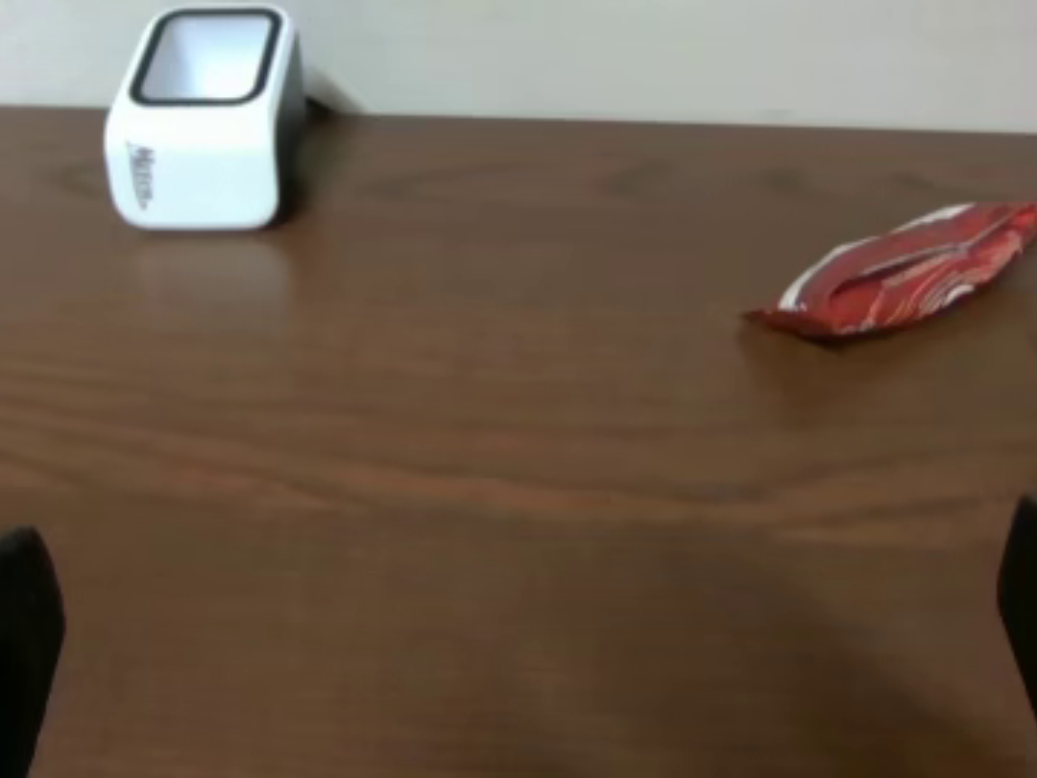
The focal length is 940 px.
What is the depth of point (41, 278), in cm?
45.7
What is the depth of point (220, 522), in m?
0.319
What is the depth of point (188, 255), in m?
0.473
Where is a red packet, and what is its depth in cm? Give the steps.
Position in the image: (900, 275)
Edge pixels: (891, 230), (923, 317)
Size in the image = √((923 - 891)² + (317 - 230)²) = 93 px
Actual size ≈ 4.1 cm
Depth = focal length · actual size / size in the image = 940 · 4.1 / 93 = 41.4 cm
